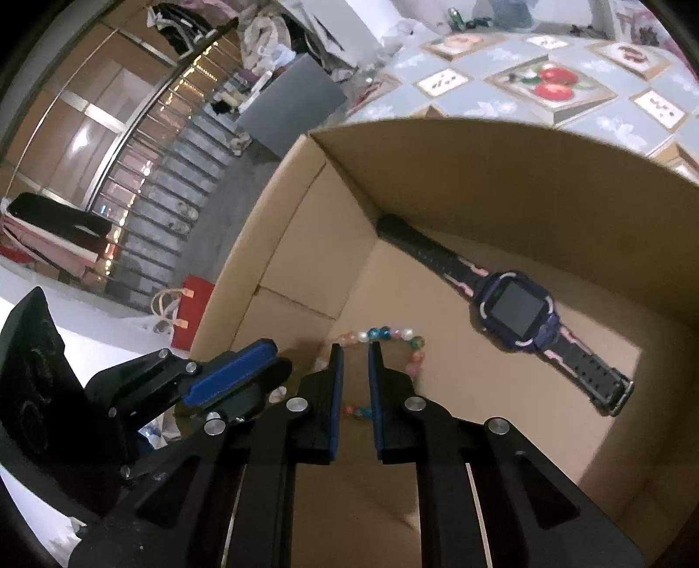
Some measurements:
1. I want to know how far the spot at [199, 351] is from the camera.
15.0 cm
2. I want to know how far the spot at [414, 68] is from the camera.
30.7 cm
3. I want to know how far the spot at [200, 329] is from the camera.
14.9 cm
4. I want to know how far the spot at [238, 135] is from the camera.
202.4 cm
